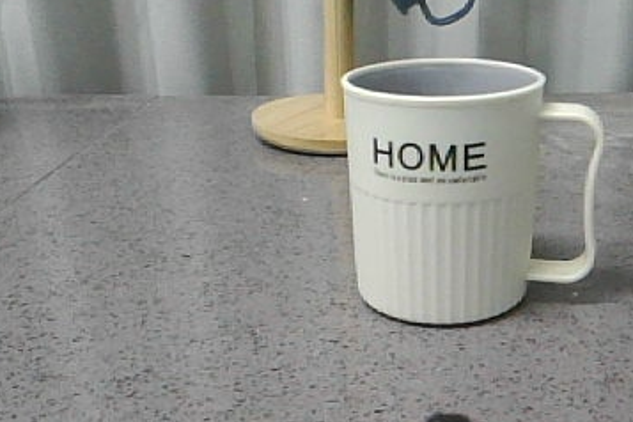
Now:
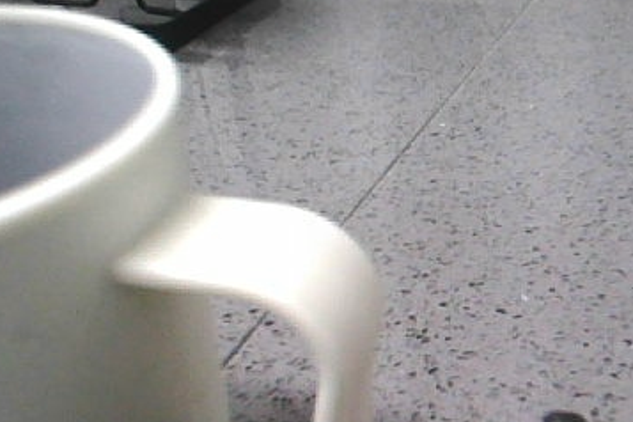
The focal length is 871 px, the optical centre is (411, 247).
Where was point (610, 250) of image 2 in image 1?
[154, 199]
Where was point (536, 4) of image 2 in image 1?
[147, 107]
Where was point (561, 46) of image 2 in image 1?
[156, 126]
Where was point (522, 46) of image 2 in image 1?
[131, 127]
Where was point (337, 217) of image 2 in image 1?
[5, 201]
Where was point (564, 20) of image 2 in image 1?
[162, 113]
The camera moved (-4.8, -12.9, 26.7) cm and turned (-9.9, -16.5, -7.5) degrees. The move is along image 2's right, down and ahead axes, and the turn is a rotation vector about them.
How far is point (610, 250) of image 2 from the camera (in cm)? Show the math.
Match in image 1: (154, 199)
Lens distortion: small
Corrected for the turn = (154, 199) rotated by (9.9, 16.5, 7.5) degrees = (427, 33)
Disparity in y = 33 - 250 = -217 px
Pixels from centre = 33 - 247 = -214 px
Depth = (focal length * move down - pixels from centre * move ahead) / disparity = (871 * (-12.9) - (-214) * 26.7) / (-217) = (-11235.9 - (-5713.8)) / (-217) = -5522.1 / (-217) = 25.4 cm
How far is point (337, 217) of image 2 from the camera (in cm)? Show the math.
Match in image 1: (5, 201)
Lens distortion: small
Corrected for the turn = (5, 201) rotated by (9.9, 16.5, 7.5) degrees = (292, 23)
Disparity in y = 23 - 217 = -194 px
Pixels from centre = 23 - 247 = -224 px
Depth = (focal length * move down - pixels from centre * move ahead) / disparity = (871 * (-12.9) - (-224) * 26.7) / (-194) = (-11235.9 - (-5980.8)) / (-194) = -5255.1 / (-194) = 27.1 cm
